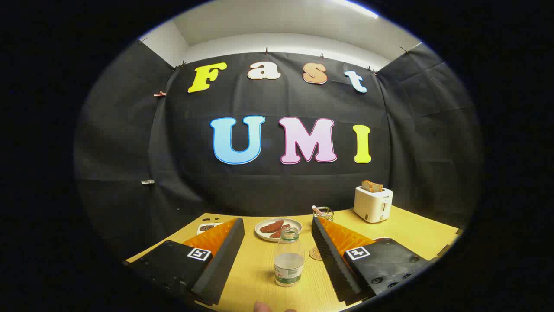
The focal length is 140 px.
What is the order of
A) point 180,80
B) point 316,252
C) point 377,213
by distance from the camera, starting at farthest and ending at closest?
point 180,80 → point 377,213 → point 316,252

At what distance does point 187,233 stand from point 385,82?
199.5 centimetres

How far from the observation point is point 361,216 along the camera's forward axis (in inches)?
22.93

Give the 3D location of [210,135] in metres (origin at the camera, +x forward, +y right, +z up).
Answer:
(0.745, -0.410, 0.176)

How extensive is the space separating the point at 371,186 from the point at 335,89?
2.707 ft

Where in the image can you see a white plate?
(278,228)

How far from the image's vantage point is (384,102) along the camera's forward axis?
960 millimetres

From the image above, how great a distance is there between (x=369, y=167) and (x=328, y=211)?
56.6cm

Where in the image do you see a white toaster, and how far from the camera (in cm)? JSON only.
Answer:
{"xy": [373, 203], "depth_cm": 50.5}

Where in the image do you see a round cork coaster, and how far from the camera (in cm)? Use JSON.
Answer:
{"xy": [315, 253], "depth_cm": 35.8}

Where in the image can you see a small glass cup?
[323,212]

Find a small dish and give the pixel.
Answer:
(207, 227)

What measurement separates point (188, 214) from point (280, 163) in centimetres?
70.8

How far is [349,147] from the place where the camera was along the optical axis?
86.7 centimetres

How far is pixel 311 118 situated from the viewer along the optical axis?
32.90 inches

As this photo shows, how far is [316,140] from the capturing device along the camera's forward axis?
82.6 cm

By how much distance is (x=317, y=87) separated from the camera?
0.861 m

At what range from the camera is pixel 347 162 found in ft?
2.814

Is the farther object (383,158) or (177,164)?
(383,158)

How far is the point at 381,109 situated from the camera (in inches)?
37.26

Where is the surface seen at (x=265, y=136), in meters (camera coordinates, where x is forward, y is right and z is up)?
(0.787, -0.089, 0.165)

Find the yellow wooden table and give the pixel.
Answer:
(415,234)

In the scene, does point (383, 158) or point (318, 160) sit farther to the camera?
point (383, 158)
